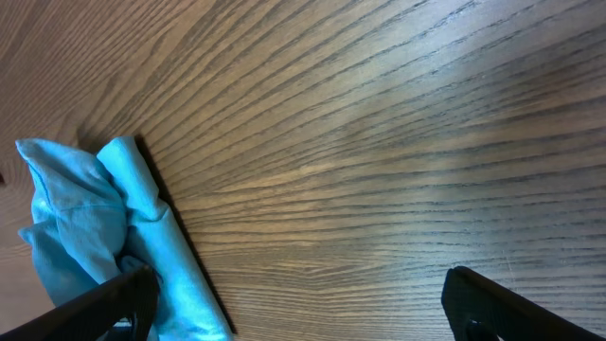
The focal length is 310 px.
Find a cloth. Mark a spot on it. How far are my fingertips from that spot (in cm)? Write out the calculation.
Where the fingertips would meet: pixel (299, 282), depth ≈ 9.5 cm
Cloth: pixel (104, 219), depth ≈ 25.1 cm
Ahead = object depth - fingertip depth = 25.1 - 9.5 = 15.6 cm
Right of the fingertips ≈ -16.1 cm
Down from the fingertips ≈ 0.6 cm
Straight-line distance = √(ahead² + right² + down²) = √(15.6² + (-16.1)² + 0.6²) = 22.4 cm
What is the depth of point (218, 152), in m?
0.23
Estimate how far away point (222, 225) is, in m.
0.26
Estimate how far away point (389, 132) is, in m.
0.16
